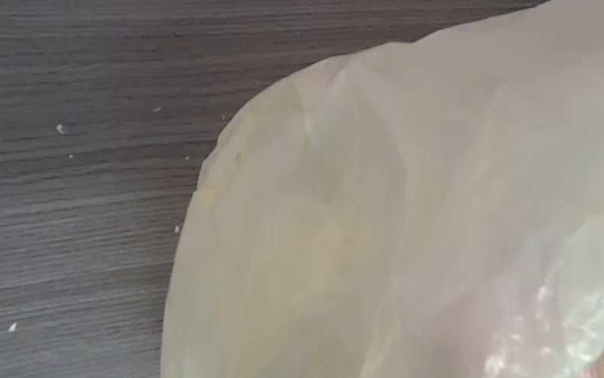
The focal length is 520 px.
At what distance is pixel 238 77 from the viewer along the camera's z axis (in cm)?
21.9

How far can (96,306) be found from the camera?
0.679 ft

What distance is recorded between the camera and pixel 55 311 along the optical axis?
0.668 feet

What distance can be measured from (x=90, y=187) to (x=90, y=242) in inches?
0.79

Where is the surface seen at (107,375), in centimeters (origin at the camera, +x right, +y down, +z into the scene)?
(-7.6, 6.9, 20.8)

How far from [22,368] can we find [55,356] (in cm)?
1.2

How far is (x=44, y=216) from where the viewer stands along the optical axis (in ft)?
0.664

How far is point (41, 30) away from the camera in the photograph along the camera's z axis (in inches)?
7.91

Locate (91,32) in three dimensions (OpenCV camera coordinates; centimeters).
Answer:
(-8.2, -5.8, 20.5)

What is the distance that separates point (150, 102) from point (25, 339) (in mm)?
97

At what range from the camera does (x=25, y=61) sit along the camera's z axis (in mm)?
200

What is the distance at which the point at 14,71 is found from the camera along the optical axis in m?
0.199

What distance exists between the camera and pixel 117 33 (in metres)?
0.207

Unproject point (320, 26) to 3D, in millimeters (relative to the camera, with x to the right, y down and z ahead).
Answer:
(9, -67, 226)

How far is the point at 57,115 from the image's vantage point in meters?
0.203
